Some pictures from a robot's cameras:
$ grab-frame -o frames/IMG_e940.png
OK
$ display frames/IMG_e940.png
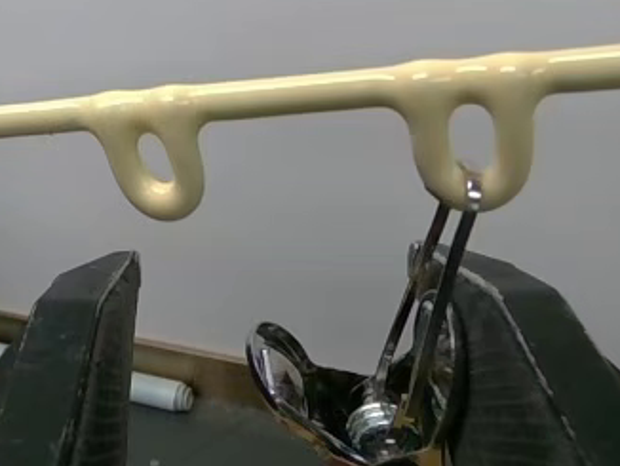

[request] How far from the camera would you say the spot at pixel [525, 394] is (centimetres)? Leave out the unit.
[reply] 7.5
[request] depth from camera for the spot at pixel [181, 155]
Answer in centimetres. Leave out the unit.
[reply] 10.8
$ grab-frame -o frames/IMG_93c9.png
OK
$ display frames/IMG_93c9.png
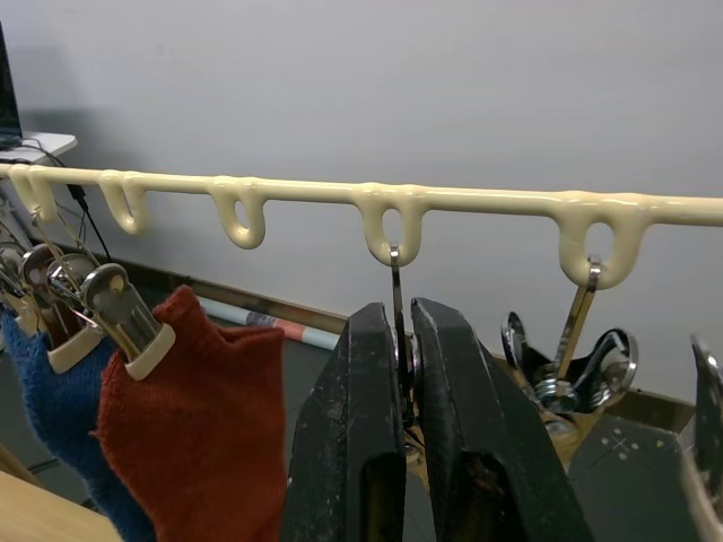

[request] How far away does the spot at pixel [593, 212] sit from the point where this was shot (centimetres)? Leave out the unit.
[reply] 9.8
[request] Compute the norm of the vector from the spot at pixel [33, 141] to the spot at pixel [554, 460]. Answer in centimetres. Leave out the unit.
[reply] 113.6
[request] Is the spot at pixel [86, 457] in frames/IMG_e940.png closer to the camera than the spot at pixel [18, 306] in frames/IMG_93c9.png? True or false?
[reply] true
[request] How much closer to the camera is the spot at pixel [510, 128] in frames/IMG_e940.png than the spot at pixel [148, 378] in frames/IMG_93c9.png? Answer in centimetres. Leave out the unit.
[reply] 4.6
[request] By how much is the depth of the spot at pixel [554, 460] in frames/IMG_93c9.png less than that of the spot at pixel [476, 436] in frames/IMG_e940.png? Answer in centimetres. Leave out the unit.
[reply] 2.7
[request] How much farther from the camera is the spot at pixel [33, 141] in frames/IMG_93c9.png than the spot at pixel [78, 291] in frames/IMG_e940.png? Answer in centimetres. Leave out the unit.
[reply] 81.5
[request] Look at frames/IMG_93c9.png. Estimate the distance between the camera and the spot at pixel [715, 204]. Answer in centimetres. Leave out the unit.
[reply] 9.2
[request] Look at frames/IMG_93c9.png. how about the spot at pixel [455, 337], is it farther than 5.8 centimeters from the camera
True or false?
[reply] true
